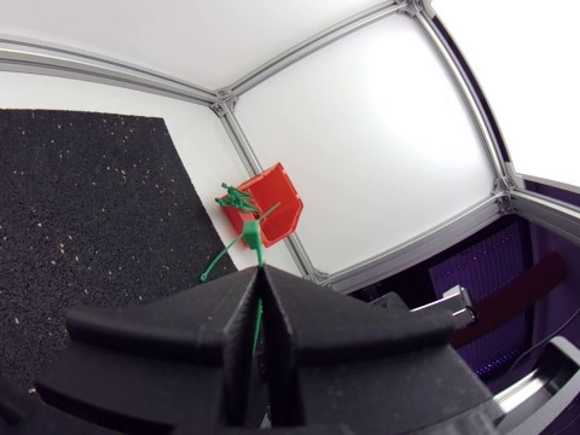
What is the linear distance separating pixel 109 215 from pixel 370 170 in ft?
2.371

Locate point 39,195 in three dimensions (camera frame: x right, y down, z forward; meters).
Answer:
(-0.275, -0.019, 0.208)

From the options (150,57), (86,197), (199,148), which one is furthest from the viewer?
(199,148)

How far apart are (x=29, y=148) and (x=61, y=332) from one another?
21.5cm

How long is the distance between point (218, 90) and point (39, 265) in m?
0.759

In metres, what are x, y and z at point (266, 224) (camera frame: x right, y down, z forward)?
(-0.063, 0.018, 0.735)

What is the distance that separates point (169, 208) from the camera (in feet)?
1.401

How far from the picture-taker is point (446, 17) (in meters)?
0.547

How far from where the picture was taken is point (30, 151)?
0.205m

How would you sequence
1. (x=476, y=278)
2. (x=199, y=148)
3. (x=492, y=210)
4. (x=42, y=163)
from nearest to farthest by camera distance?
(x=42, y=163) → (x=199, y=148) → (x=492, y=210) → (x=476, y=278)

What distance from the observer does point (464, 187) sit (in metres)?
0.764

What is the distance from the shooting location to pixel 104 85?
14.89 inches

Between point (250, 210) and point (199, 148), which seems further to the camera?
point (199, 148)

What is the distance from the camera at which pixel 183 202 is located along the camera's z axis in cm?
46.7

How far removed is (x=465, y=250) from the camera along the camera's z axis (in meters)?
2.354

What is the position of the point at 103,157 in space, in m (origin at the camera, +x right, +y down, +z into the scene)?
(-0.267, -0.083, 0.321)

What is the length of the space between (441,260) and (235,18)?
2701mm

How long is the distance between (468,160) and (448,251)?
2016 mm

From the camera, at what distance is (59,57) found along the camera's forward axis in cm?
24.5

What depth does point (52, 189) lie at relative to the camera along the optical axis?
8.94 inches

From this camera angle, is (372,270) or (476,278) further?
(476,278)

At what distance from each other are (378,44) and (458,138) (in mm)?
389
